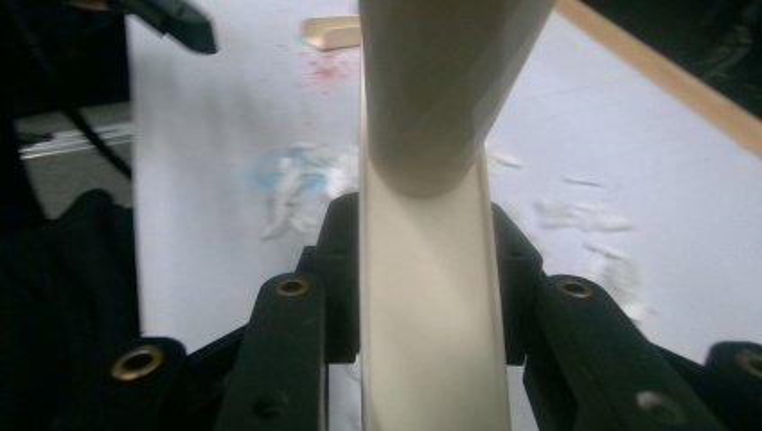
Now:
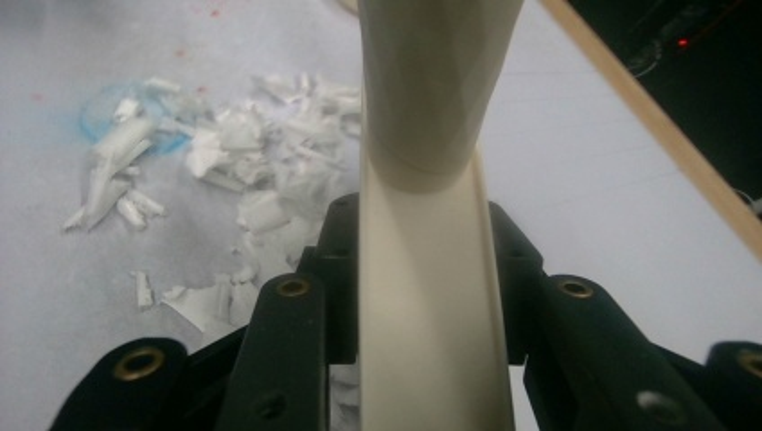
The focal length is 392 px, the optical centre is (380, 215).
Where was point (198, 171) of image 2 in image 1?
[333, 196]
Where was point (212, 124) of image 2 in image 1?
[338, 164]
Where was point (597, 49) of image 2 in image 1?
[644, 55]
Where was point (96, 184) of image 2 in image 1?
[275, 210]
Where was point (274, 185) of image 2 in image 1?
hidden
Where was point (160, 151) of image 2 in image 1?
[307, 187]
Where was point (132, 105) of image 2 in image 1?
[286, 161]
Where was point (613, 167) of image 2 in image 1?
[667, 154]
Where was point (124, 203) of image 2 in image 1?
[293, 220]
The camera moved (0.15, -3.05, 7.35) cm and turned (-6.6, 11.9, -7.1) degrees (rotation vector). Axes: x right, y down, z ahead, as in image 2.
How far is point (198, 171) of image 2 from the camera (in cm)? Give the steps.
Same point in image 1: (333, 196)
Lens distortion: small
Without the rotation = (333, 196) rotated by (6.6, -11.9, 7.1) degrees = (252, 137)
Disparity in x = 252 - 198 = 54 px
Pixels from centre = 252 - 380 = -128 px
Depth = (focal length * move right - pixels from centre * move ahead) / disparity = (392 * 0.15 - (-128) * 7.35) / 54 = (58.8 - (-940.8)) / 54 = 999.6 / 54 = 18.5 cm
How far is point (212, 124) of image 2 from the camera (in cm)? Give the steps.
Same point in image 1: (338, 164)
Lens distortion: small
Without the rotation = (338, 164) rotated by (6.6, -11.9, 7.1) degrees = (261, 103)
Disparity in x = 261 - 212 = 49 px
Pixels from centre = 261 - 380 = -119 px
Depth = (focal length * move right - pixels from centre * move ahead) / disparity = (392 * 0.15 - (-119) * 7.35) / 49 = (58.8 - (-874.65)) / 49 = 933.45 / 49 = 19.1 cm
